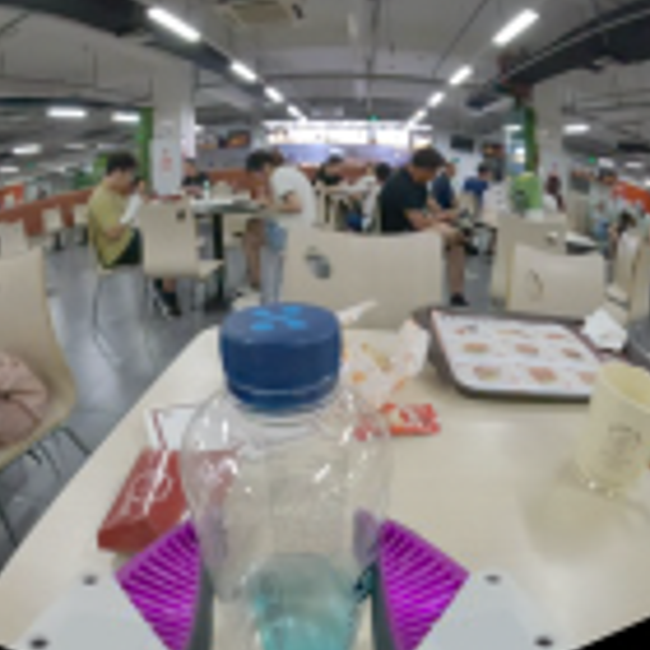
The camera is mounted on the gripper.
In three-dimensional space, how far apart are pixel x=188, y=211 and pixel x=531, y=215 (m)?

2.07

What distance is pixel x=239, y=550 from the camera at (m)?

0.08

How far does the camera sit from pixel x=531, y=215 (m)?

2.30

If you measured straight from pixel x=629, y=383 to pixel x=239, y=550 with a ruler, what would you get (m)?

0.40

